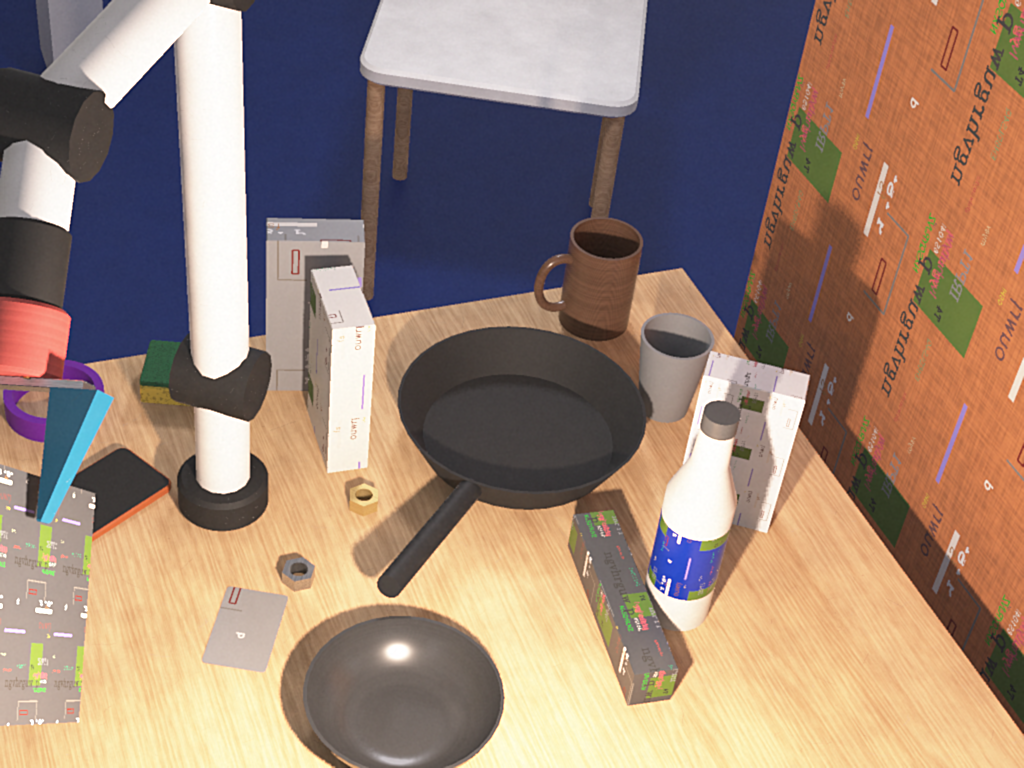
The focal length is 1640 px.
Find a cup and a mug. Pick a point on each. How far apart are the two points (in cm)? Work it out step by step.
Cup: at (667, 373), depth ≈ 159.3 cm
Mug: at (595, 279), depth ≈ 168.0 cm
Offset across the image ≈ 11.7 cm
Depth offset = 168.0 − 159.3 = 8.7 cm
Straight-line distance = √(offset across the image² + depth offset²) = √(11.7² + 8.7²) = 14.6 cm
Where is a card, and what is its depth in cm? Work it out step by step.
Position in the image: (245, 629)
Opposite edges: (216, 620), (275, 638)
Apparent size = √((275 − 216)² + (638 − 620)²) = 62 px
Real size ≈ 5.4 cm
Depth = focal length × real size / apparent size = 1640 × 5.4 / 62 = 142.8 cm
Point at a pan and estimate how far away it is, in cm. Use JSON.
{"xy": [512, 426], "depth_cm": 161.2}
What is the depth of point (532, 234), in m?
3.046
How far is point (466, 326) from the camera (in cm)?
172.9
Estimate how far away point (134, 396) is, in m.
1.596
